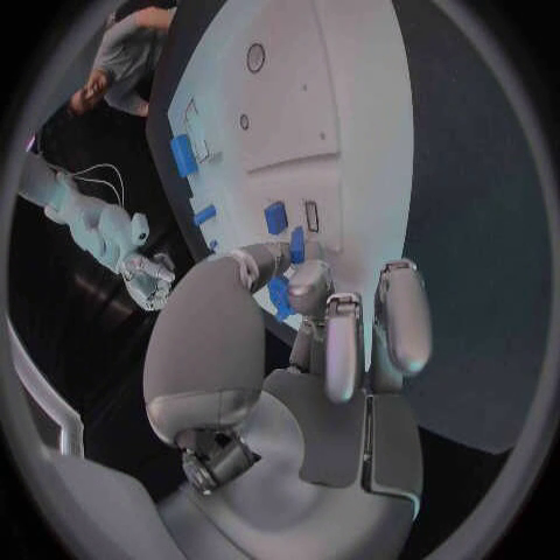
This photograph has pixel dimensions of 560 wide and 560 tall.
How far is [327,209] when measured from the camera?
4.90 inches

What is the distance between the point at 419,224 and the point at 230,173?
0.208 metres

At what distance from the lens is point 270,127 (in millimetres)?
111

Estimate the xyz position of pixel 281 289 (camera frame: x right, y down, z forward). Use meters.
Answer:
(-0.002, 0.011, 0.225)

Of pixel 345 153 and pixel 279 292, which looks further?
pixel 279 292

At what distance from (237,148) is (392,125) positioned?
0.153m

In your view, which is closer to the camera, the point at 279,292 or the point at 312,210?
the point at 312,210

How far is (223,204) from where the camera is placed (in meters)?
0.231

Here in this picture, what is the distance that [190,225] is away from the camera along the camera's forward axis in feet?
1.450

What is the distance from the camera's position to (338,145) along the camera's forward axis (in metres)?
0.091

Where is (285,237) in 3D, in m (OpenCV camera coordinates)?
(0.003, -0.038, 0.174)

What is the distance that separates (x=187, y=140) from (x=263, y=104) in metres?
0.179

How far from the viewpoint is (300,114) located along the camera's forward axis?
9.1 centimetres

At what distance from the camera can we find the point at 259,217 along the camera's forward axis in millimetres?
188

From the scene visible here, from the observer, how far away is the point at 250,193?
0.177 metres

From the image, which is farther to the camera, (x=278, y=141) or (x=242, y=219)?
(x=242, y=219)

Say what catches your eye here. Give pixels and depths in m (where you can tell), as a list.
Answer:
- board (351, 118): 0.077 m
- blue peg (296, 242)

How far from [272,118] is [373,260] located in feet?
0.426
